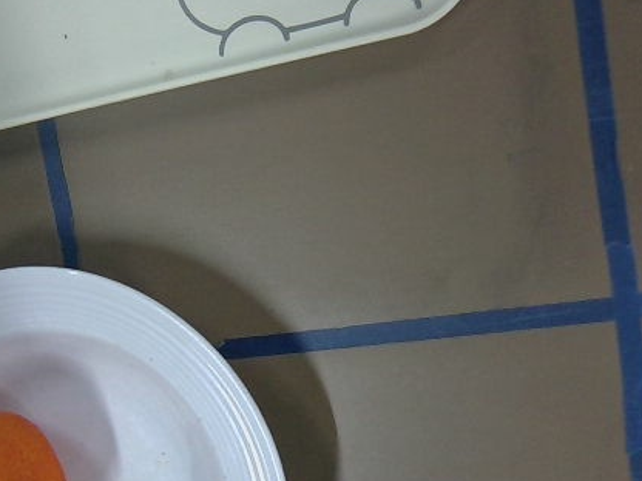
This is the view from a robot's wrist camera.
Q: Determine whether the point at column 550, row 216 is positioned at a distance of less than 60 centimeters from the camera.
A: Yes
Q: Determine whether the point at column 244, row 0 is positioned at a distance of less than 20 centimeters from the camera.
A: No
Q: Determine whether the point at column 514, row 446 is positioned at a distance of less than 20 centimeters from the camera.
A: No
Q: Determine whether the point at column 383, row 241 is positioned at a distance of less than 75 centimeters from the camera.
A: Yes
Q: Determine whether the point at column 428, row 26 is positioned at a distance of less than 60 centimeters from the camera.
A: Yes
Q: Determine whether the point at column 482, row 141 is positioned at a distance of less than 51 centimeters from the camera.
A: Yes
